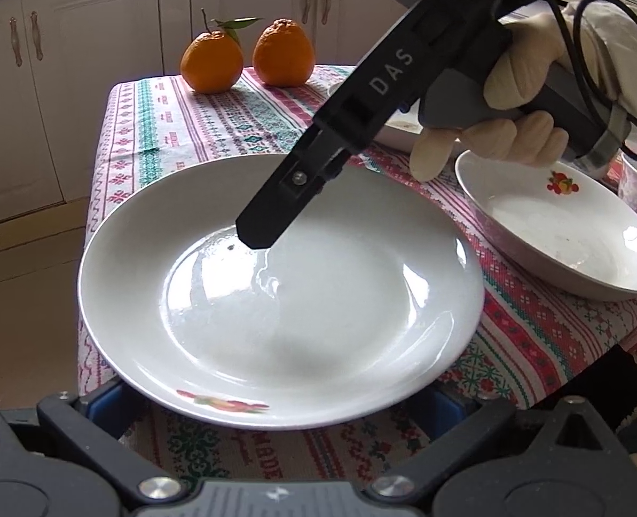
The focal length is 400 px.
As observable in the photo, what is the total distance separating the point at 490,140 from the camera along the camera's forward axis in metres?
0.173

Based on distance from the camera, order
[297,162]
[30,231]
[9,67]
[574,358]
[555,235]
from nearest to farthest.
[297,162] < [574,358] < [555,235] < [9,67] < [30,231]

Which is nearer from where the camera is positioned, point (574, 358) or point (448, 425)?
point (448, 425)

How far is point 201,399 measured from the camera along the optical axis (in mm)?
120

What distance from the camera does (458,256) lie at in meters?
0.182

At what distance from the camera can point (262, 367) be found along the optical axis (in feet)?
0.517

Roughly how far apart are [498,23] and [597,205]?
214 millimetres

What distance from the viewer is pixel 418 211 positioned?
215mm

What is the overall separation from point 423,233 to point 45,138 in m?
1.134

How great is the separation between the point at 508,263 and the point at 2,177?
1262 mm

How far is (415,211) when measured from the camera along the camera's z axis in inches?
8.54

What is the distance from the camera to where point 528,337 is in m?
0.185

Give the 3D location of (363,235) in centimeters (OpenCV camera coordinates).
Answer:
(2.6, -1.3, 22.8)

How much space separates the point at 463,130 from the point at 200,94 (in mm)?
381

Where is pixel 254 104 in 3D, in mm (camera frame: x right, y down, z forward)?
(-70, -177, 428)

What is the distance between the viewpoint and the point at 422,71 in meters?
0.125

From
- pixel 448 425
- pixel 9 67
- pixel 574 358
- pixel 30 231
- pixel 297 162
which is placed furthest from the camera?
pixel 30 231

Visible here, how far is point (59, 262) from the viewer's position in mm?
1004

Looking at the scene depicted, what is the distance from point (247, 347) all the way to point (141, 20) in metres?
1.065

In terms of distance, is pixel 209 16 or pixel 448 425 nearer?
pixel 448 425

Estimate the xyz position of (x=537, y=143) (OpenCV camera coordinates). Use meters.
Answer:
(0.112, -0.058, 0.173)

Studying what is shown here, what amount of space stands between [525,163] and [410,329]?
0.107 m

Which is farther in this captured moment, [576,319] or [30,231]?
[30,231]
